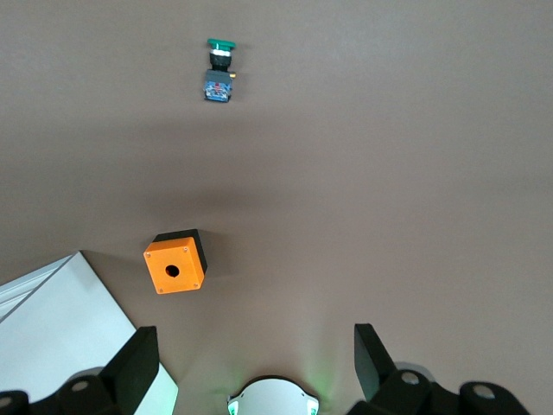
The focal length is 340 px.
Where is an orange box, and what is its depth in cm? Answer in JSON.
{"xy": [175, 258], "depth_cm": 50.9}
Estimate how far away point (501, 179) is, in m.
0.525
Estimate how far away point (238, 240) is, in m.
0.566
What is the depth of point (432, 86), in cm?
47.5
